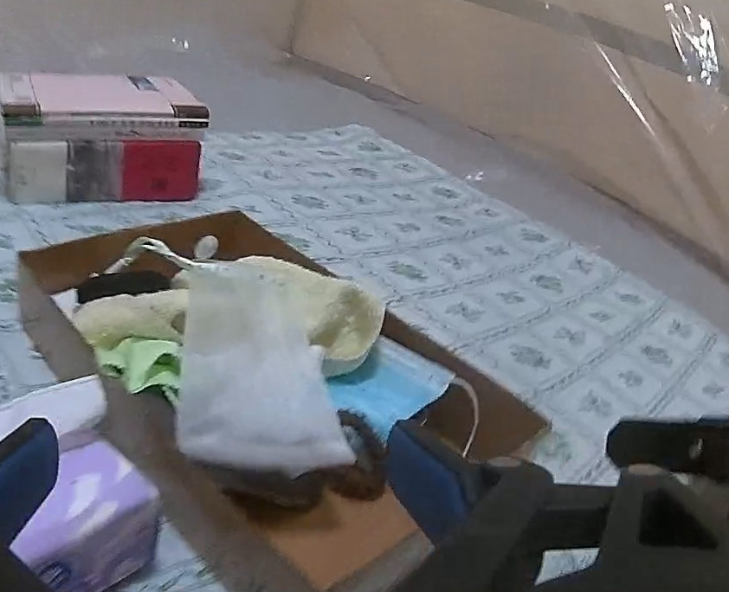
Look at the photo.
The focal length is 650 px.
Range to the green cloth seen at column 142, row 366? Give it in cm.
Approximately 35.5cm
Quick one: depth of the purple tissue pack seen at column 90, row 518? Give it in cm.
Approximately 24.9cm
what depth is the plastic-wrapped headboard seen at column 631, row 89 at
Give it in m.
Approximately 1.189m
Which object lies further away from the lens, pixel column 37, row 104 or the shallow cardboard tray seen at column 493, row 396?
Pixel column 37, row 104
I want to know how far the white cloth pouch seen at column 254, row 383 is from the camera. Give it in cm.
Approximately 34.8cm
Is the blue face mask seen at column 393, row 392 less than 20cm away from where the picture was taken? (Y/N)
N
